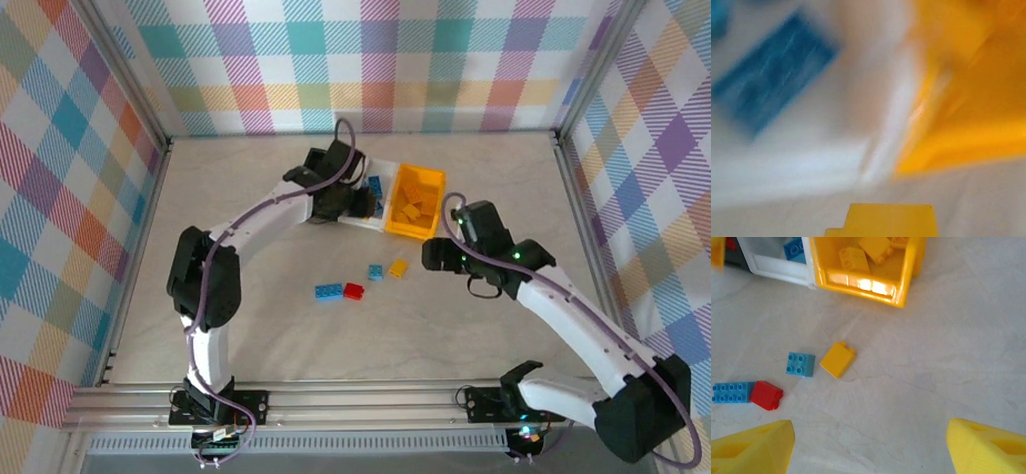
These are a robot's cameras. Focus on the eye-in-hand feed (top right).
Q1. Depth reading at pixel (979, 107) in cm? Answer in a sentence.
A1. Seen from the camera, pixel (979, 107) lies at a depth of 25.0 cm.

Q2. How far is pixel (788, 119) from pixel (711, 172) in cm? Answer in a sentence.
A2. distance from pixel (788, 119) to pixel (711, 172) is roughly 6.2 cm

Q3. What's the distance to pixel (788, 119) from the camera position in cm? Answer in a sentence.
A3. In camera coordinates, pixel (788, 119) has a depth of 21.9 cm.

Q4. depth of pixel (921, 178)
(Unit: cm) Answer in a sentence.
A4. Pixel (921, 178) is at a depth of 23.8 cm.

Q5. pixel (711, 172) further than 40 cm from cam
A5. No

